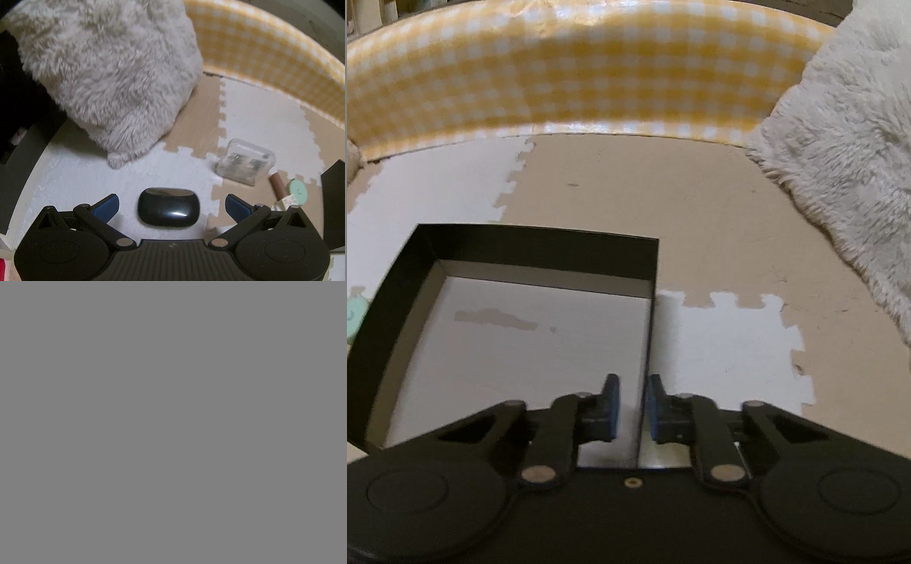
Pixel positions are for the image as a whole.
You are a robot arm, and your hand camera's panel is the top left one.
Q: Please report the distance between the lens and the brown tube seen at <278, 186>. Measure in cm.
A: ~22.2 centimetres.
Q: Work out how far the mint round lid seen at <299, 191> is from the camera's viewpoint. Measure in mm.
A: ~219 millimetres.
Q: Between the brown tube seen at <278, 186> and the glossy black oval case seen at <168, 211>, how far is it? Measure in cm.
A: ~18.5 centimetres.
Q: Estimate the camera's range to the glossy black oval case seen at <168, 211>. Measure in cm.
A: ~18.6 centimetres.
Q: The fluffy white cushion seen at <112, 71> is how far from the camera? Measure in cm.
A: ~14.9 centimetres.
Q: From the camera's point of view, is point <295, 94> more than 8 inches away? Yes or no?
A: Yes.
